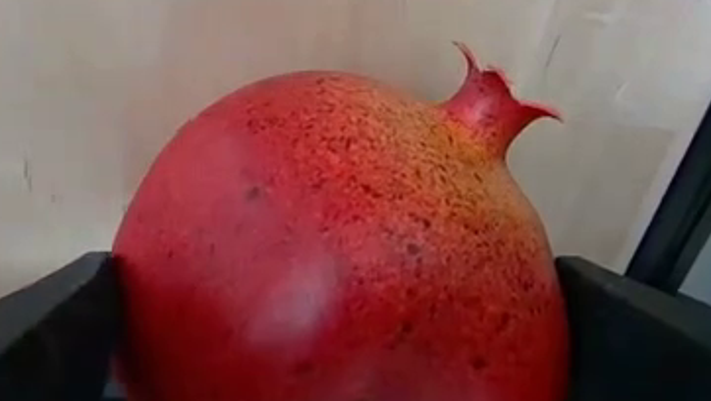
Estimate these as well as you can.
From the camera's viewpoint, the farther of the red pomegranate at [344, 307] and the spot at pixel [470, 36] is the spot at pixel [470, 36].
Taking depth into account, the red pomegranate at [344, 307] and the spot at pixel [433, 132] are 2.7 cm apart.
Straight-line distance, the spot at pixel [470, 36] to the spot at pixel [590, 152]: 4.5 cm.
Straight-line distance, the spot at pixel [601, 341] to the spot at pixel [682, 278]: 10.3 cm.
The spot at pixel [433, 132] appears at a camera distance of 8.8 cm.
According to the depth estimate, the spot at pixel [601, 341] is 9.5 cm from the camera.
